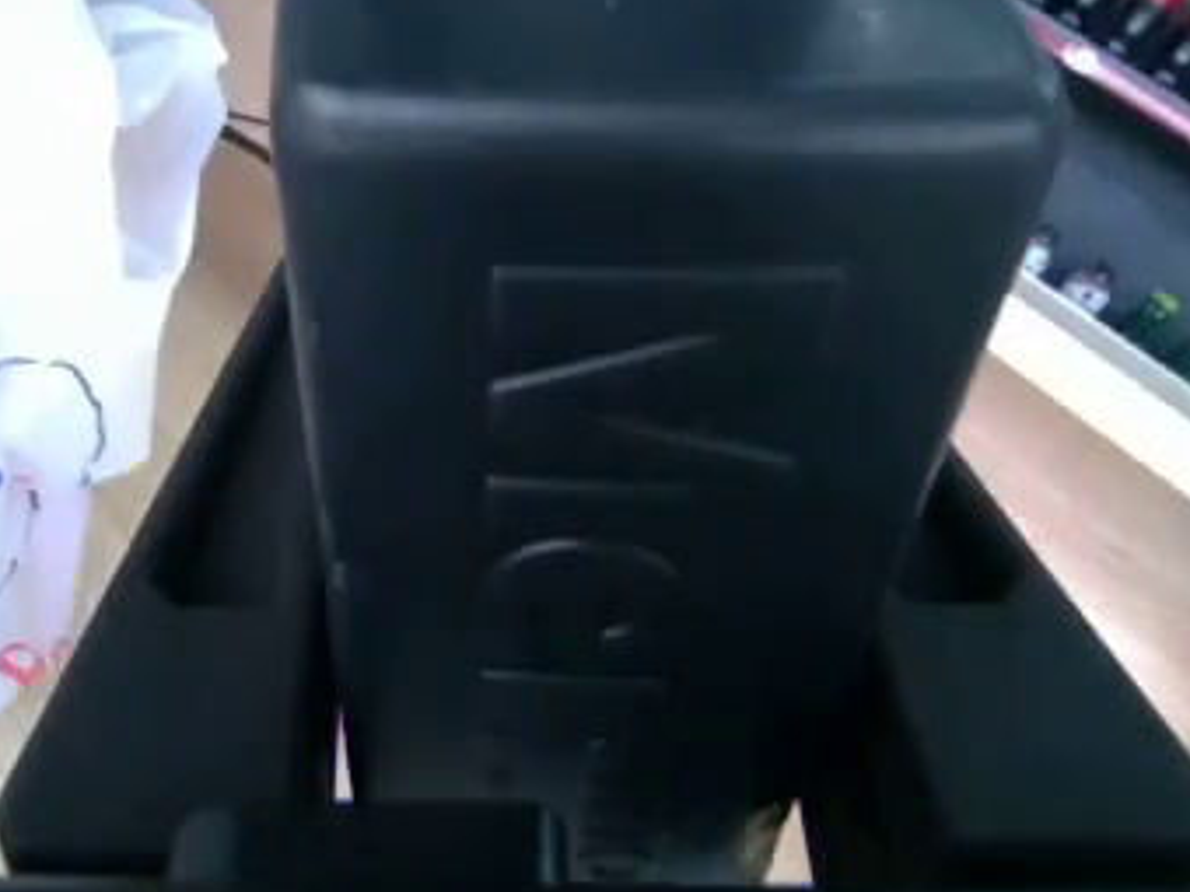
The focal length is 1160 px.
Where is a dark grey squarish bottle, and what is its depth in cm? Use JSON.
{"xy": [670, 113], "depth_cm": 4.8}
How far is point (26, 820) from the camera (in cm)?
6.6
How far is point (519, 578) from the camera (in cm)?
6.7
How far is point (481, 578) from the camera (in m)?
0.067
